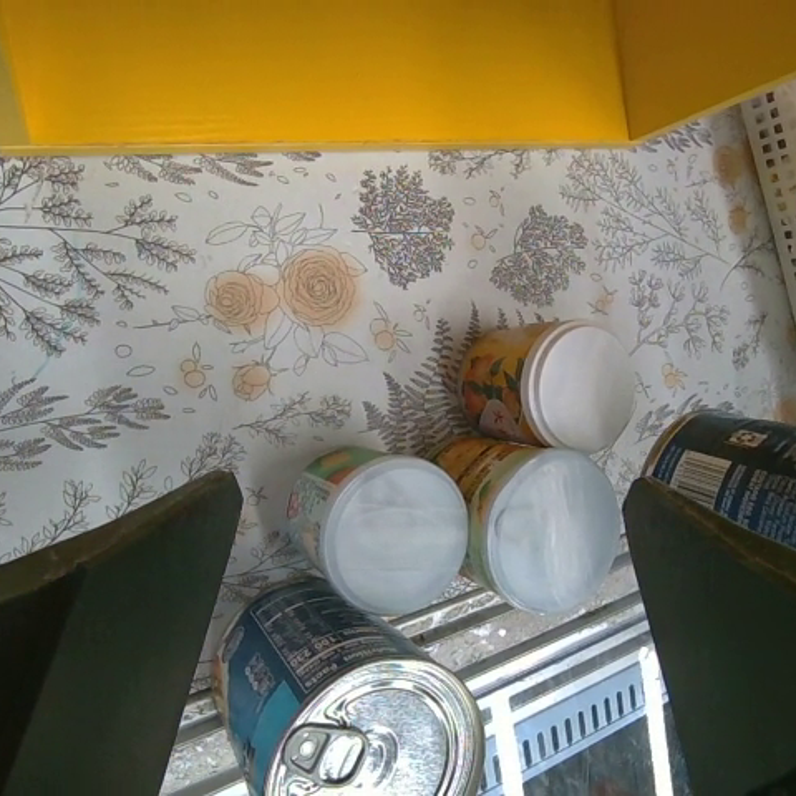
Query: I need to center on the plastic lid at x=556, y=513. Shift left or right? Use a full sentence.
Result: Relative to the gripper, the plastic lid at x=556, y=513 is on the right.
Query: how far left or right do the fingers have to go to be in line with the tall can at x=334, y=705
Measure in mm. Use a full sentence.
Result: The TCP must translate sideways to align with the tall can at x=334, y=705, by 33 millimetres to the left.
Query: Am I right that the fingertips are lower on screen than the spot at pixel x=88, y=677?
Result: No.
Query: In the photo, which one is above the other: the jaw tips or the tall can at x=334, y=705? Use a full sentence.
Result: The jaw tips appear above the tall can at x=334, y=705 in the photo.
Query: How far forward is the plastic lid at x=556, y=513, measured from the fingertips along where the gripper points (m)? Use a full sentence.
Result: The along-axis distance from the fingertips to the plastic lid at x=556, y=513 works out to 0.067 metres.
